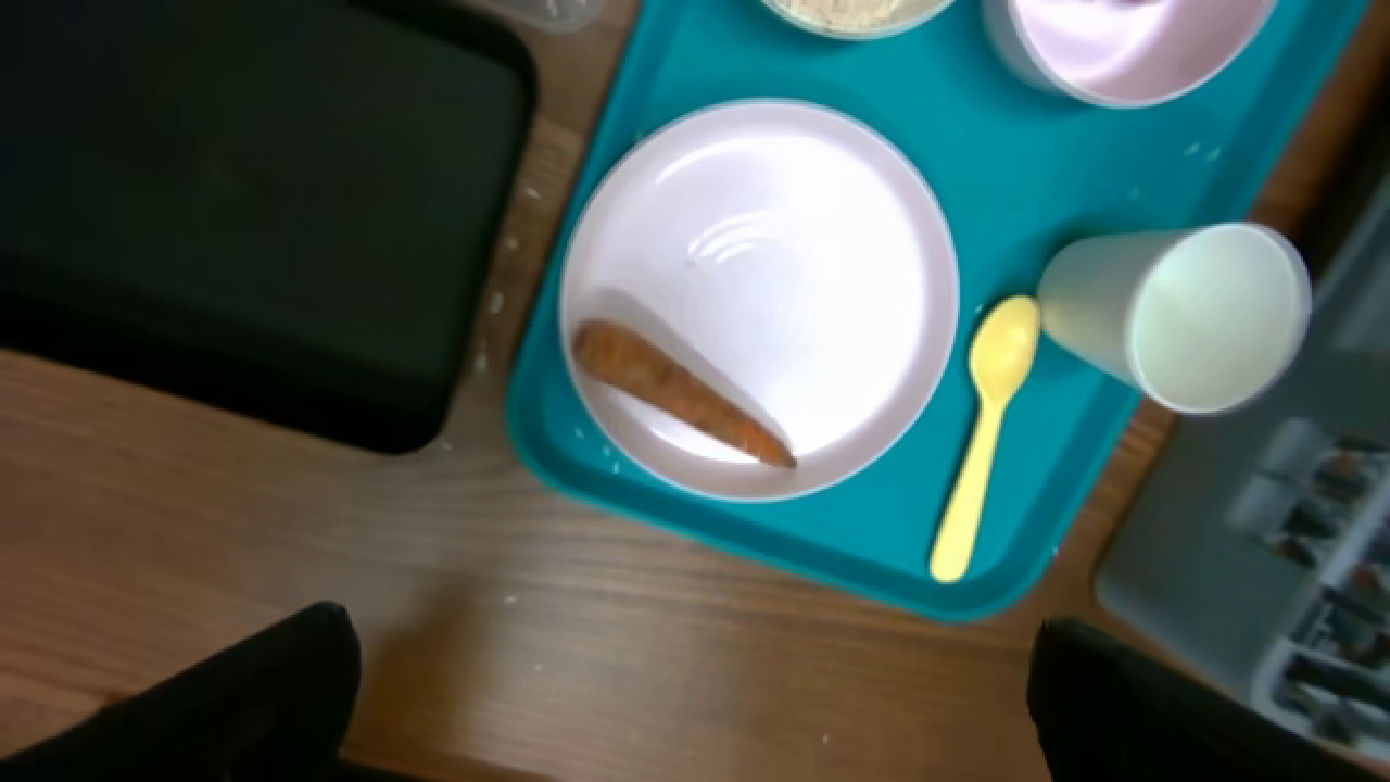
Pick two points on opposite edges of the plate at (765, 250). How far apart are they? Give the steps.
Real size ~ 18.7 cm
Edges: (760, 101), (760, 498)
Apparent size = 498 - 101 = 397 px
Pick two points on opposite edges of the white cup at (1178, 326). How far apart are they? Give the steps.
Real size ~ 7.6 cm
Edges: (1168, 232), (1187, 411)
Apparent size = sqrt((1187 - 1168)**2 + (411 - 232)**2) = 180 px
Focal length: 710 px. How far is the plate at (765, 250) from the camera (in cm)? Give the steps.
Depth = focal length * real size / apparent size = 710 * 18.7 / 397 = 33.4 cm
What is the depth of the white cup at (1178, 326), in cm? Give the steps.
Depth = focal length * real size / apparent size = 710 * 7.6 / 180 = 30.0 cm
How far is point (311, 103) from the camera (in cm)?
30.5
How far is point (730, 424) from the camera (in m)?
0.341
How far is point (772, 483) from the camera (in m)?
0.361
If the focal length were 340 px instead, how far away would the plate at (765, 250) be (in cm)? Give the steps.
Depth = focal length * real size / apparent size = 340 * 18.7 / 397 = 16.0 cm
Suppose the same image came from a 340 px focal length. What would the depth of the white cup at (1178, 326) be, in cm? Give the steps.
Depth = focal length * real size / apparent size = 340 * 7.6 / 180 = 14.4 cm
